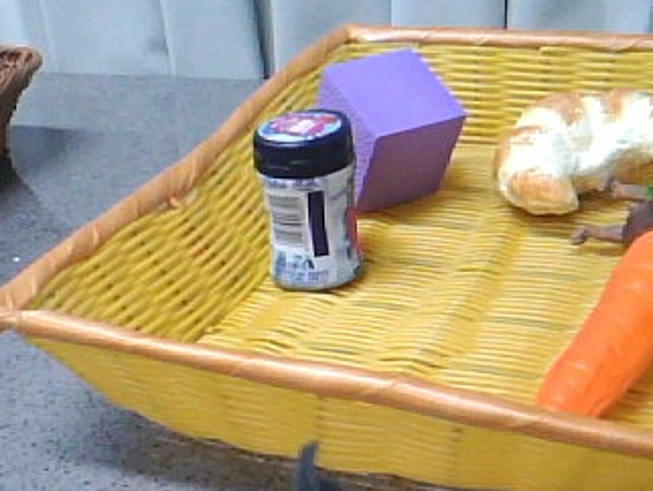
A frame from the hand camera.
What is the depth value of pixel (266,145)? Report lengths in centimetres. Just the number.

46.3

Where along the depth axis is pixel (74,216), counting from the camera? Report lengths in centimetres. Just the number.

60.6

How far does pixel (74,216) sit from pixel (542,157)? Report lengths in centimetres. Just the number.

27.8

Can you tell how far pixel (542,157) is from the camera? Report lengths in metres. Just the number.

0.531

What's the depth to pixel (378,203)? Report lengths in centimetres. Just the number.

56.2

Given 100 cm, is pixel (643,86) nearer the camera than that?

yes

